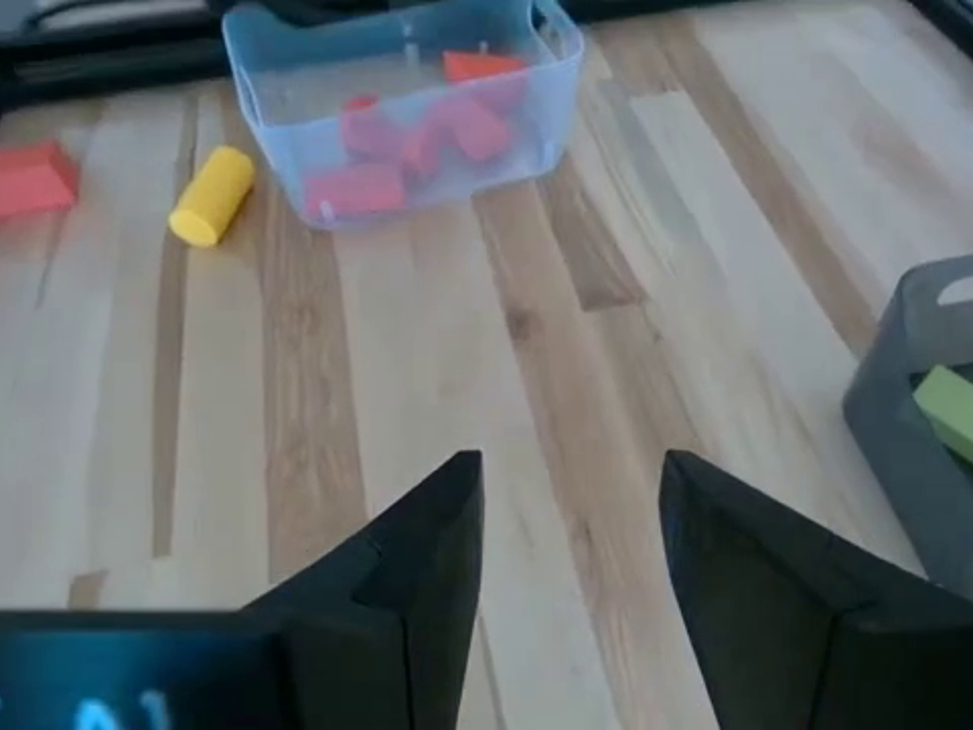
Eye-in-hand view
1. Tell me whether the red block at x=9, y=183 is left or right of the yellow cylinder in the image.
left
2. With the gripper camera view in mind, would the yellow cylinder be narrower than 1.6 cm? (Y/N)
N
